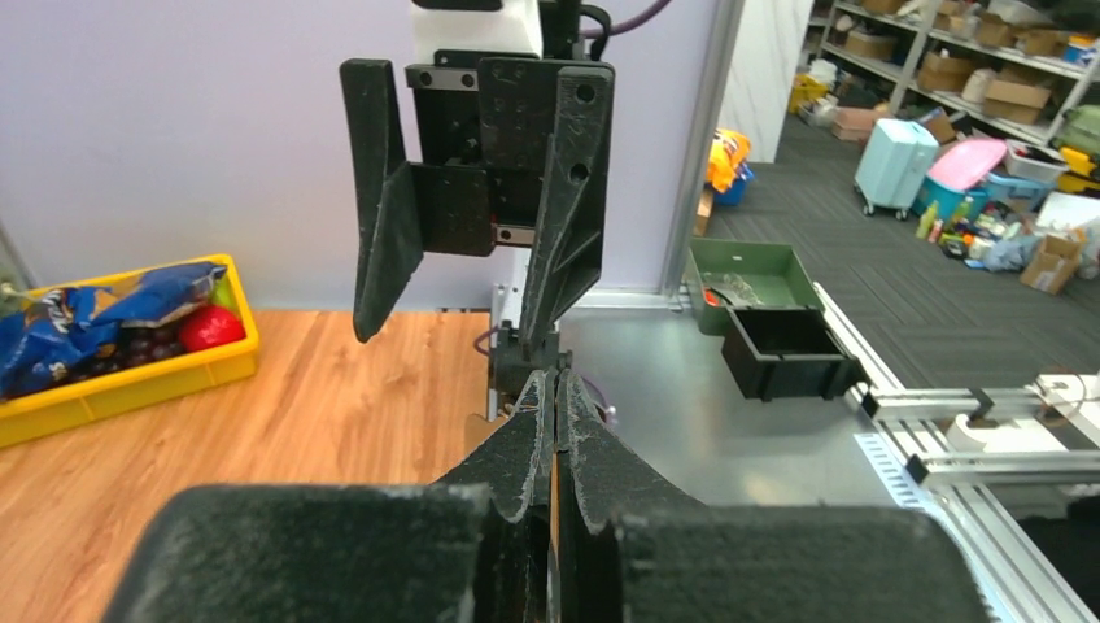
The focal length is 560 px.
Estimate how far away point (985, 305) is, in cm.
256.6
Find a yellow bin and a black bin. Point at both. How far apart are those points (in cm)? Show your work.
Yellow bin: pixel (66, 408), depth ≈ 61.5 cm
Black bin: pixel (789, 360), depth ≈ 71.1 cm
Difference in the image plane ≈ 83.9 cm
Depth difference = 71.1 − 61.5 = 9.6 cm
Distance = √(difference in the image plane² + depth difference²) = √(83.9² + 9.6²) = 84.4 cm
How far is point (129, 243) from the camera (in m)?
0.842
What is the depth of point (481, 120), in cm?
25.4
